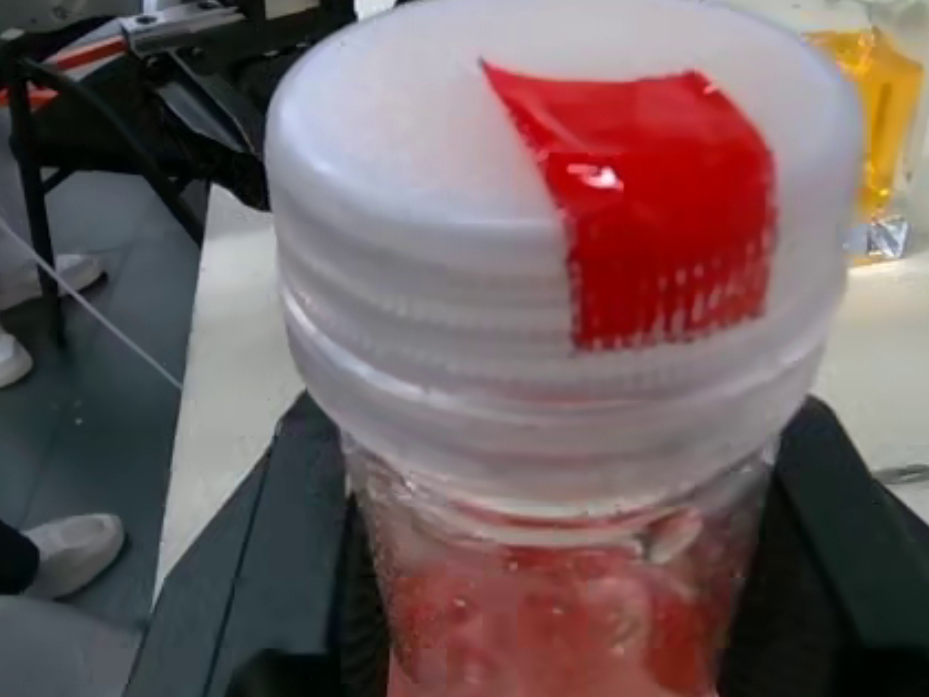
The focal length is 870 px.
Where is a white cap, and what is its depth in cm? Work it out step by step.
Pixel: (454, 352)
Edge pixels: (279, 247), (841, 247)
Apparent span = 841 − 279 = 562 px
Actual span ≈ 3.7 cm
Depth = focal length × actual span / apparent span = 870 × 3.7 / 562 = 5.7 cm
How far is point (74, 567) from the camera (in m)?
1.095
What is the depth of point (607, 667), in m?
0.068
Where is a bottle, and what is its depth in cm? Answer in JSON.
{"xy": [576, 501], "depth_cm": 5.7}
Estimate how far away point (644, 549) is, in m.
0.062
